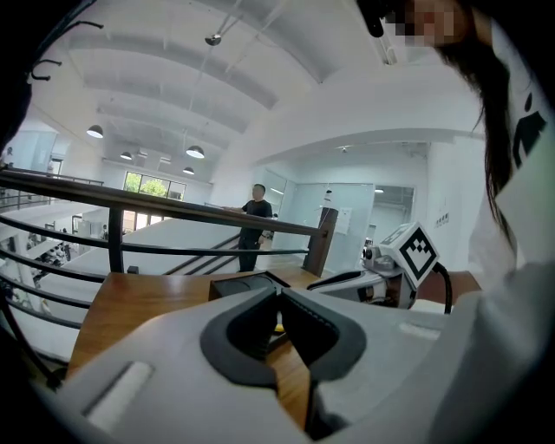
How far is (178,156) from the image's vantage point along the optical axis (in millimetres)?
4181

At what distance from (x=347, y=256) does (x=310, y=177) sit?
2440 millimetres

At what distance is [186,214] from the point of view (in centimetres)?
49.9

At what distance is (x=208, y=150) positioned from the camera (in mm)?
4366

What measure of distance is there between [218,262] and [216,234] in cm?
49.0

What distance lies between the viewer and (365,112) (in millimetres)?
1066

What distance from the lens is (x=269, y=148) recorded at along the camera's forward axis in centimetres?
239.2

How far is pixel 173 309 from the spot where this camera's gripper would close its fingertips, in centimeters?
38.9

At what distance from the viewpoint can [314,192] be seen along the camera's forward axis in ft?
12.20

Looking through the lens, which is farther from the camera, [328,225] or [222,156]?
[222,156]

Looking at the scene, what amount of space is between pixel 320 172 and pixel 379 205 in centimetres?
297.1

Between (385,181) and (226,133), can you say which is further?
(226,133)

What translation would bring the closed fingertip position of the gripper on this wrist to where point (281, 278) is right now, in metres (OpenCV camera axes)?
(0.007, 0.249, 0.557)

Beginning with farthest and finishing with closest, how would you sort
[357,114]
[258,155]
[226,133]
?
[226,133]
[258,155]
[357,114]

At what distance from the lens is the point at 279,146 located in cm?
215.6

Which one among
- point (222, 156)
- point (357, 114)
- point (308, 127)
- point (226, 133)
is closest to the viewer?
point (357, 114)

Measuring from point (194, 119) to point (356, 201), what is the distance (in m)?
4.95

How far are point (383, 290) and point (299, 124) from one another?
2.41 m

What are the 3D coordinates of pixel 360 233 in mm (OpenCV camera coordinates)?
(1905, 262, 2762)

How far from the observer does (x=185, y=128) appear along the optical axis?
3115 mm

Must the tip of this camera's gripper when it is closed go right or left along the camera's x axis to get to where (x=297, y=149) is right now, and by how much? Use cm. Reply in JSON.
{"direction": "right", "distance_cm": 29.8}

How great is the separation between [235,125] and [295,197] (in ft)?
9.62

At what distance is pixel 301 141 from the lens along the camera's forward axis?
5.817 feet

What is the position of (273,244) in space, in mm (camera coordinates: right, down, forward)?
(-170, 756, 4332)

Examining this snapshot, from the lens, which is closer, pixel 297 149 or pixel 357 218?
pixel 297 149

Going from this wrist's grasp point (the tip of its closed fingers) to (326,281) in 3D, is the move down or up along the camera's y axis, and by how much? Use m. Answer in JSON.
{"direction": "down", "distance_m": 0.043}

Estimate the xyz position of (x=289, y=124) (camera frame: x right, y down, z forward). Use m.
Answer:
(0.189, -1.770, 2.028)
